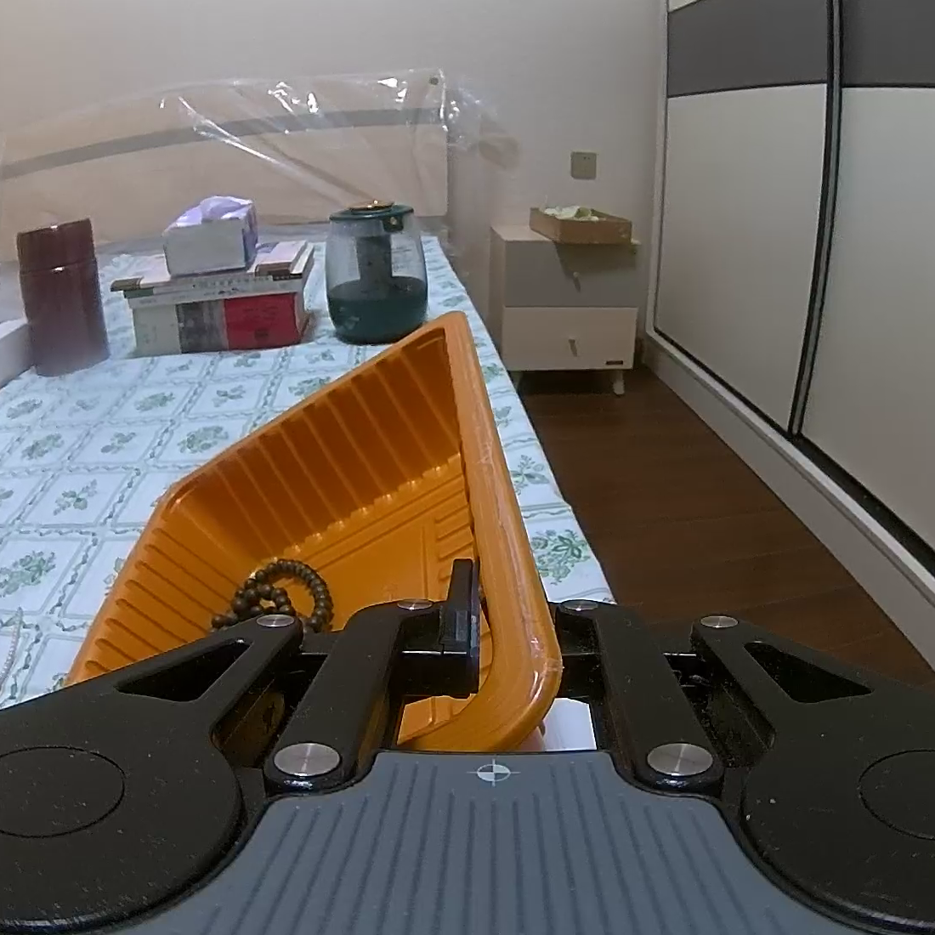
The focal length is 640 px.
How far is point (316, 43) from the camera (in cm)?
165.3
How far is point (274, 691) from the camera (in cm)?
7.7
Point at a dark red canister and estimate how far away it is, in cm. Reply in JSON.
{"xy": [61, 294], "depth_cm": 65.2}
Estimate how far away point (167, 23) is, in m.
1.542
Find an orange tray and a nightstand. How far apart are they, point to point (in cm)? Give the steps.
Orange tray: at (377, 482), depth ≈ 34.3 cm
Nightstand: at (562, 302), depth ≈ 175.5 cm
Offset in the image plane ≈ 45.9 cm
Depth offset = 175.5 − 34.3 = 141.2 cm
Distance = √(offset in the image plane² + depth offset²) = √(45.9² + 141.2²) = 148.5 cm
